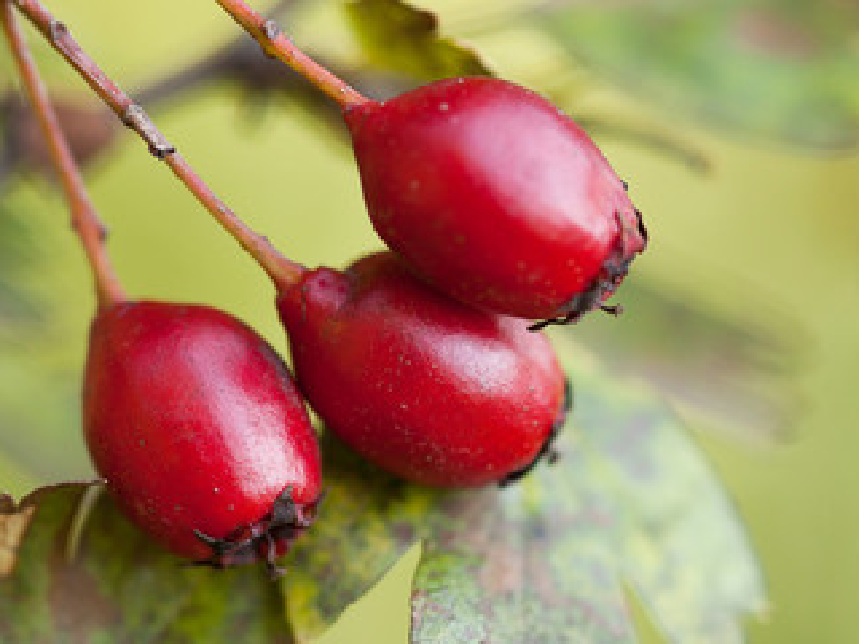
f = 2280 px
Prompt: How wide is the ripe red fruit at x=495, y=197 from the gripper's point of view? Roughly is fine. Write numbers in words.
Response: eight millimetres

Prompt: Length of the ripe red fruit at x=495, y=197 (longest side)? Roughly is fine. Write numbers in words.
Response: twelve millimetres

